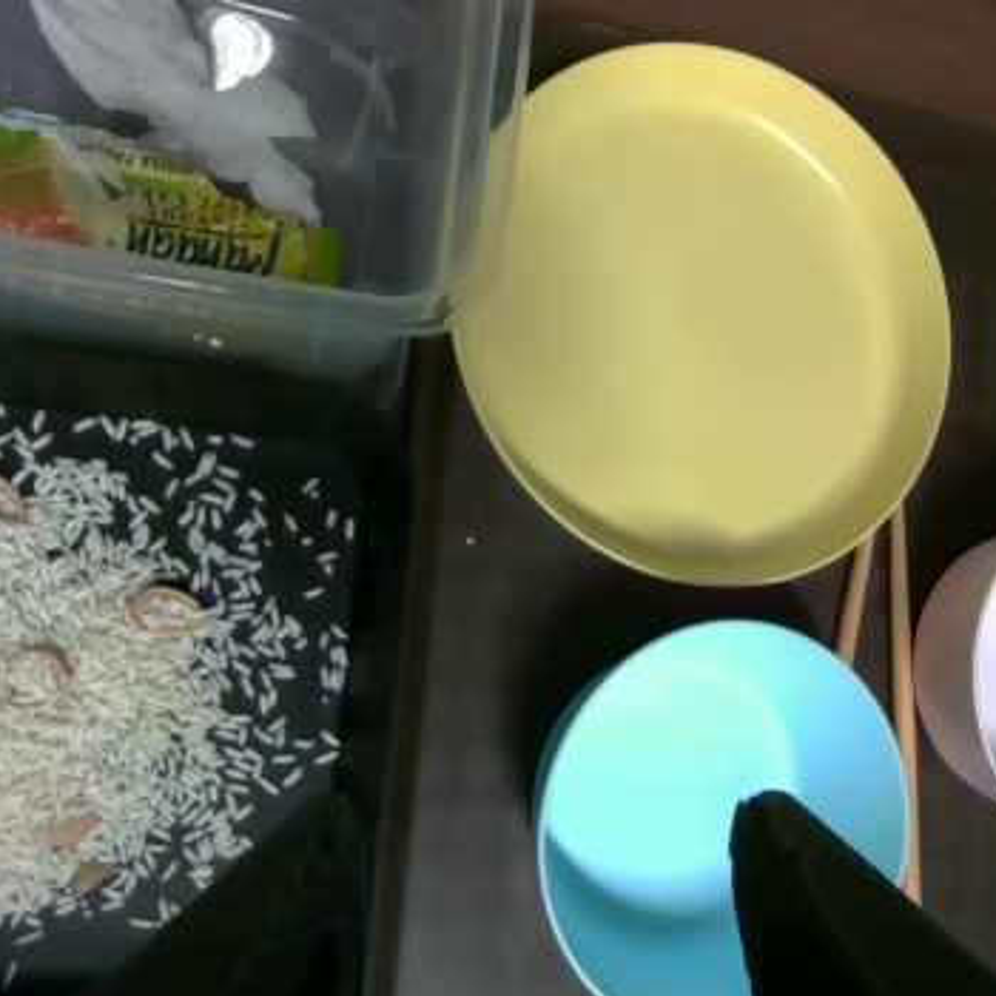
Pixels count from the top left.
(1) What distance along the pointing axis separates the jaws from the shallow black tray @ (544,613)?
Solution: Roughly 7.3 in
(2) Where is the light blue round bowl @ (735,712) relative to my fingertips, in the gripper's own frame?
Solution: Right by 2.6 in / down by 5.1 in / forward by 7.2 in
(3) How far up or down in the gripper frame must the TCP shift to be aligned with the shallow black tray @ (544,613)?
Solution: Down by 3.5 in
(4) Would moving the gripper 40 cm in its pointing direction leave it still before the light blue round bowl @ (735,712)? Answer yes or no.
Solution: No
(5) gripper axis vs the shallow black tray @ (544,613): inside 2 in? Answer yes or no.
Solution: No
